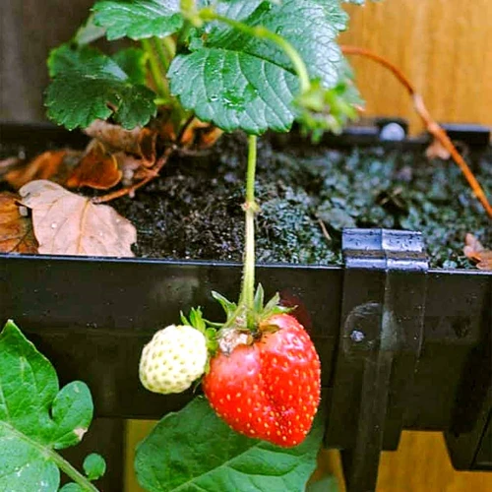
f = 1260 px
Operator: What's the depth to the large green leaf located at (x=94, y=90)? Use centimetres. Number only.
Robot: 46.1
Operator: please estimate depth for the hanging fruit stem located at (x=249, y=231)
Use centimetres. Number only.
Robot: 41.8
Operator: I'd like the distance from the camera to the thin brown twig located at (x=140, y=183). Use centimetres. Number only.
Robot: 50.9
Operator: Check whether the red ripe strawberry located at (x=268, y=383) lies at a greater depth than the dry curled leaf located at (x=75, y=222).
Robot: no
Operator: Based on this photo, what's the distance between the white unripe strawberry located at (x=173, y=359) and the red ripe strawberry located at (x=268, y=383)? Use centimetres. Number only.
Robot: 3.1
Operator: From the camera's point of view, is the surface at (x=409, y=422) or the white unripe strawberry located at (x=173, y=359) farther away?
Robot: surface at (x=409, y=422)
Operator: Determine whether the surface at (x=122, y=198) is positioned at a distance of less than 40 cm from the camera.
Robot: no
